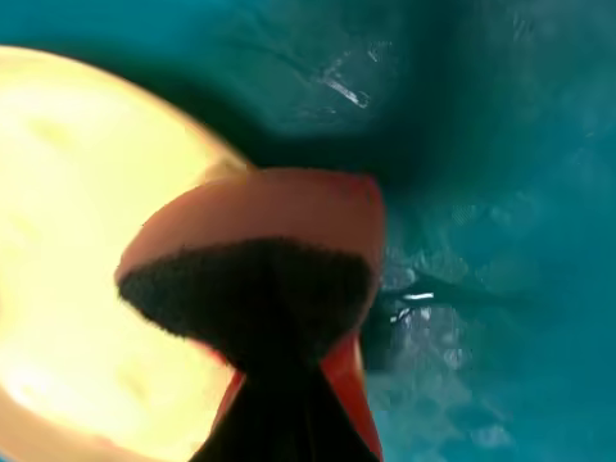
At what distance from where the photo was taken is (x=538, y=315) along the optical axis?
0.387 ft

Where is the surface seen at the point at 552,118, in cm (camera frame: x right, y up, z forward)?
(5.5, 2.5, 9.7)

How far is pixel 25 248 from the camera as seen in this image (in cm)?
15.3

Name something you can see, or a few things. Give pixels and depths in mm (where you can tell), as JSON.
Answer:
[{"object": "plate", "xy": [31, 231], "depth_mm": 148}, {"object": "sponge", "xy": [262, 231]}, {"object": "wet tray", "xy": [557, 193], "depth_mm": 103}]

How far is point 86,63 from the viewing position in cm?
11.4

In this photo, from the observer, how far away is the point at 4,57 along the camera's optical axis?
0.374ft

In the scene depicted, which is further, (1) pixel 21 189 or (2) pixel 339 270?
(1) pixel 21 189

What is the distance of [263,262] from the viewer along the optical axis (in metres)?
0.084

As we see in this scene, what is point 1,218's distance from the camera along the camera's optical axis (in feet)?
0.487

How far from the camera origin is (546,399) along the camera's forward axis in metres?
0.129

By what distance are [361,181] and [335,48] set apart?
0.108 ft

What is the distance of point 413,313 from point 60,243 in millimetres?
126

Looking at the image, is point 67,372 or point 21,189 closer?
point 21,189

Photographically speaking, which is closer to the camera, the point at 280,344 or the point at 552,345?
the point at 280,344

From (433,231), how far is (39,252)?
141 millimetres

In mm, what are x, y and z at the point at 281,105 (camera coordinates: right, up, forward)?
(-7, 33, 108)

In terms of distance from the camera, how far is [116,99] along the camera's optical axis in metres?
0.120

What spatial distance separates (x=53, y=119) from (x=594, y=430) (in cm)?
19.2
